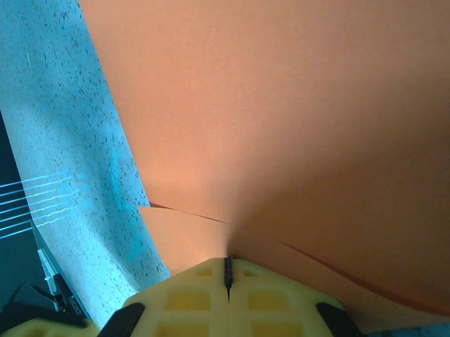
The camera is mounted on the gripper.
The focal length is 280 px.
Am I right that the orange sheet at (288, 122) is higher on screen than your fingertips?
yes

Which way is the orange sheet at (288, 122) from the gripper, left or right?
right

